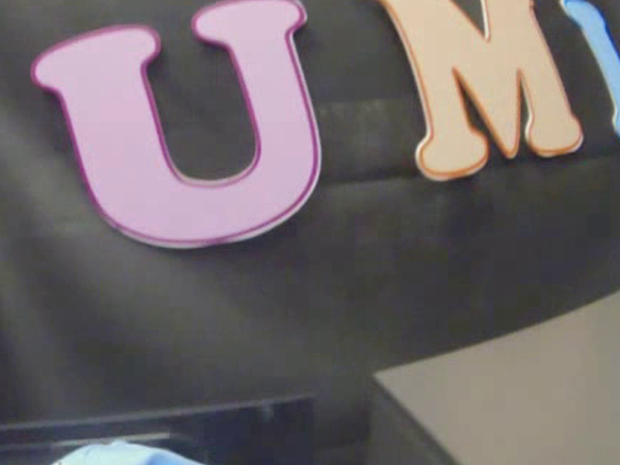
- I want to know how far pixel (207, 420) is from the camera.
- 27.1 centimetres
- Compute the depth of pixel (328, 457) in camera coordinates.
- 58.6 centimetres
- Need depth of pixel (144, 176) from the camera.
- 49.8 centimetres
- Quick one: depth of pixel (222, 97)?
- 50.2 centimetres
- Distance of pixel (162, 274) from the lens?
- 51.5 centimetres
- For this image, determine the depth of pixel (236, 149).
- 51.6 centimetres
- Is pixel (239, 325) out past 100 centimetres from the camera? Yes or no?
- no
